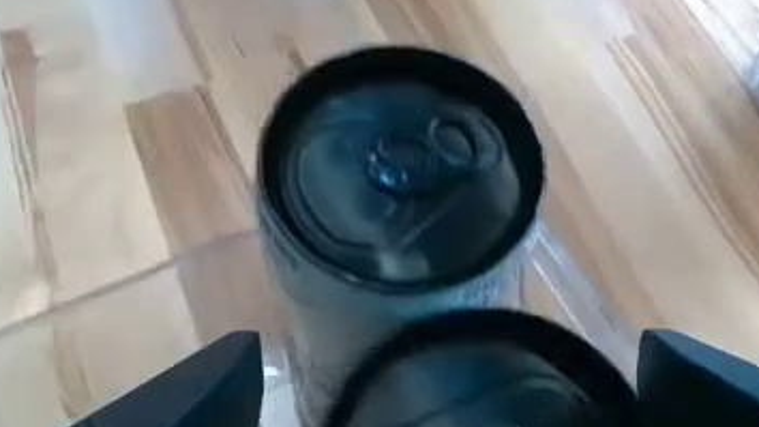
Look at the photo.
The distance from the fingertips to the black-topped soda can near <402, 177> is 3.5 cm.
